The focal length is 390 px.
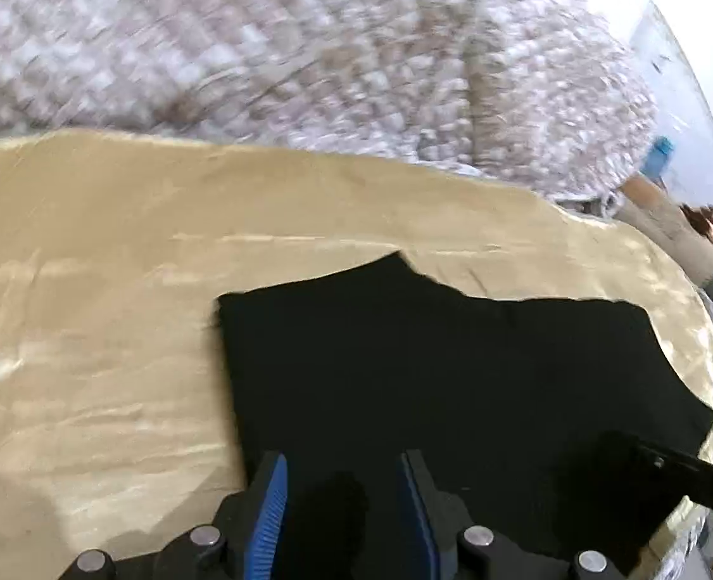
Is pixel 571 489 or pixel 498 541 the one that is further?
pixel 571 489

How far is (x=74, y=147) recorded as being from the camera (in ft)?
0.855

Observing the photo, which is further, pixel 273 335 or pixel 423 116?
pixel 423 116

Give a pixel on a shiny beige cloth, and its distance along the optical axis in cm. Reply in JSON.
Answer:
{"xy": [28, 317], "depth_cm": 13.7}

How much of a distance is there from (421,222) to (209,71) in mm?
265

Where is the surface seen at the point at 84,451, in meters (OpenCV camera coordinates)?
(-0.100, 0.055, 0.107)

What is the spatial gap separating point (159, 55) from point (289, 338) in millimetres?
344

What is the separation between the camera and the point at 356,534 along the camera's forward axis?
11.9 cm

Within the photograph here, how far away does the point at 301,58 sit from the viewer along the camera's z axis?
367mm

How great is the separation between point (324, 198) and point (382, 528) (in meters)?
0.256

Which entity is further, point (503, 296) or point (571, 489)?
point (503, 296)

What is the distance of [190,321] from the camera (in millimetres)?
173

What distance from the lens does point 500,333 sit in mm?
242

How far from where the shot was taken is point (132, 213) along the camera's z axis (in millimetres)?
221

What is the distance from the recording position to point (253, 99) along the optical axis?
384 mm

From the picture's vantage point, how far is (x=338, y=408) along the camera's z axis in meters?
0.159

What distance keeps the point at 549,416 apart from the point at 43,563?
25.3 cm

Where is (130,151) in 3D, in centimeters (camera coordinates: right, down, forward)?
(-19.3, -13.1, 28.6)
